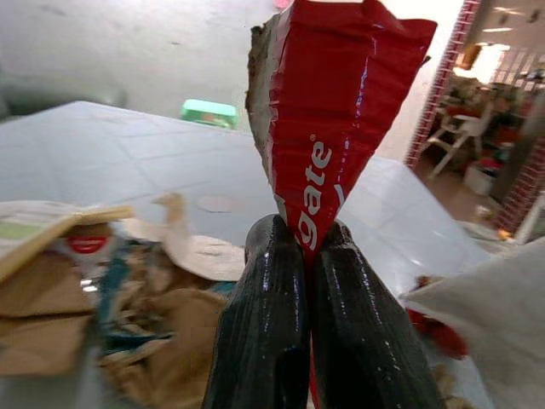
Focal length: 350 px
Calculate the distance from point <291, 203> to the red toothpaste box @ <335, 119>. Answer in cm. 2.0cm
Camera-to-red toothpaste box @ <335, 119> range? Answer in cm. 7.0cm
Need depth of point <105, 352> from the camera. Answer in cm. 20.1cm
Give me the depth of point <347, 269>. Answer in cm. 6.6cm
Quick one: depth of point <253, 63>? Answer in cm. 10.2cm
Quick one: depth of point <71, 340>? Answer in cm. 20.9cm
